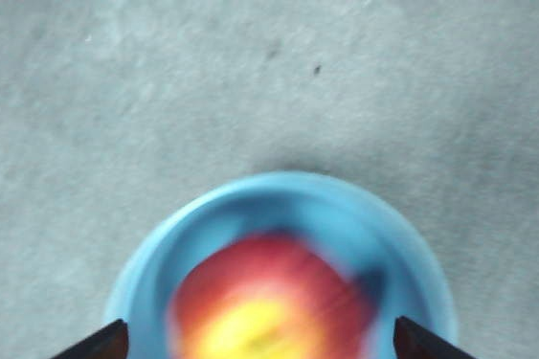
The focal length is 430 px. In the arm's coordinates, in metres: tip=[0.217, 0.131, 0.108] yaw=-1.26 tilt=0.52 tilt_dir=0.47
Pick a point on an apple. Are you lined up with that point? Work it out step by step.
Apple: pixel (267, 325)
Spot straight below the gripper: (269, 325)
Error right in the picture ~ -0.001 m
Error up in the picture ~ 0.000 m
Picture right, in the arm's axes = (cos(yaw), sin(yaw)) = (cos(-1.26), sin(-1.26)) = (0.306, -0.952)
Picture up, in the arm's axes = (-sin(yaw), cos(yaw)) = (0.952, 0.306)
Move = error right * picture right + error up * picture up = -0.001 * (0.306, -0.952) + 0.000 * (0.952, 0.306) = (0.000, 0.001) m
New position = tip + move = (0.217, 0.131) + (0.000, 0.001) = (0.217, 0.132) m
Length of the move = sqrt(0.000**2 + 0.001**2) = 0.001 m
Lined up (within 0.02 m)? 0.001 < 0.02, so yes
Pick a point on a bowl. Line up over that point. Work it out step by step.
Bowl: pixel (354, 230)
Spot straight below the gripper: (269, 325)
Error right in the picture ~ 0.033 m
Error up in the picture ~ 0.037 m
Picture right, in the arm's axes = (cos(yaw), sin(yaw)) = (cos(-1.26), sin(-1.26)) = (0.306, -0.952)
Picture up, in the arm's axes = (-sin(yaw), cos(yaw)) = (0.952, 0.306)
Move = error right * picture right + error up * picture up = 0.033 * (0.306, -0.952) + 0.037 * (0.952, 0.306) = (0.045, -0.020) m
New position = tip + move = (0.217, 0.131) + (0.045, -0.020) = (0.262, 0.111) m
Length of the move = sqrt(0.045**2 + (-0.020)**2) = 0.049 m
Lined up to begin with (within 0.02 m)? 0.049 >= 0.02, so no
